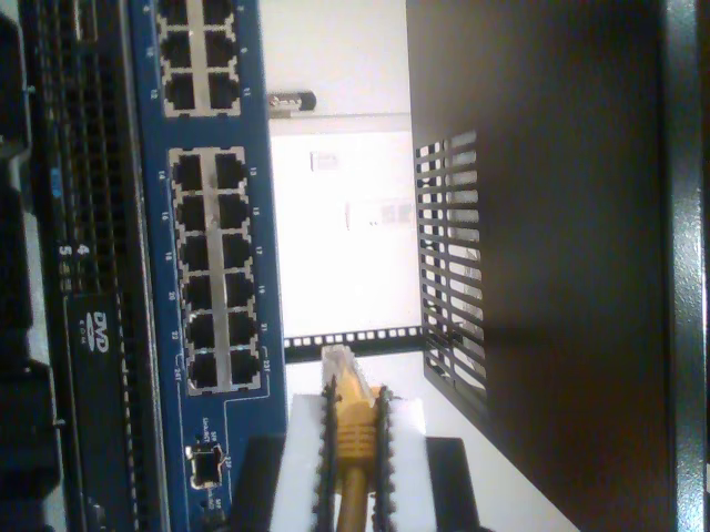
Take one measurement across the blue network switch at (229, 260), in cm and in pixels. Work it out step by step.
Actual size ~ 4.3 cm
Edge pixels: (151, 266), (275, 257)
Size in the image = sqrt((275 - 151)**2 + (266 - 257)**2) = 124 px
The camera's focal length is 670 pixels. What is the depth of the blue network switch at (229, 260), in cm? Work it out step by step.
Distance from the camera = focal length * actual size / size in the image = 670 * 4.3 / 124 = 23.2 cm
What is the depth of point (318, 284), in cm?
269.9
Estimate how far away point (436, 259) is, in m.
0.617
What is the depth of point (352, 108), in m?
3.531
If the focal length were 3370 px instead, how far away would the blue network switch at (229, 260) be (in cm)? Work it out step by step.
Distance from the camera = focal length * actual size / size in the image = 3370 * 4.3 / 124 = 116.9 cm
